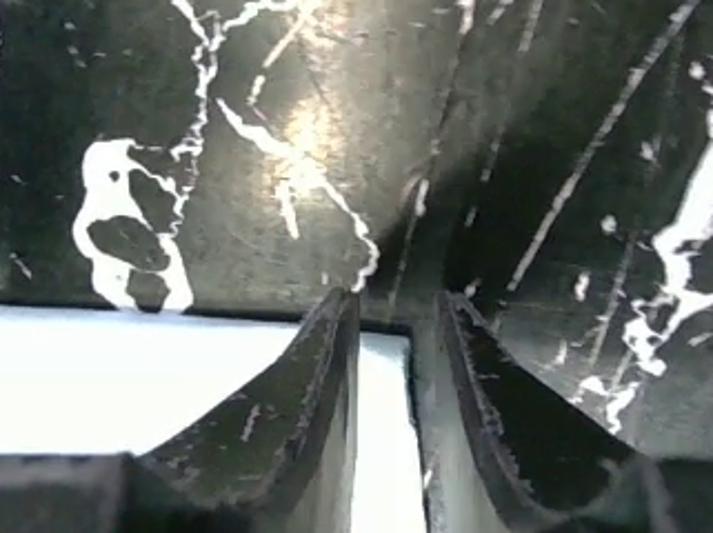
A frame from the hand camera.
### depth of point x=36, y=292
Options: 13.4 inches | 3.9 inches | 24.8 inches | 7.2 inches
7.2 inches

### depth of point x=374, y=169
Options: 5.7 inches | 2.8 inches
5.7 inches

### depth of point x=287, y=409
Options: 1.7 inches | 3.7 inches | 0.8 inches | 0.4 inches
3.7 inches

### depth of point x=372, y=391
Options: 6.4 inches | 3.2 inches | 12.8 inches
6.4 inches

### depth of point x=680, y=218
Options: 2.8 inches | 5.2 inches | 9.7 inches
5.2 inches

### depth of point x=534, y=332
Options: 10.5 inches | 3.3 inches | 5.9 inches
5.9 inches

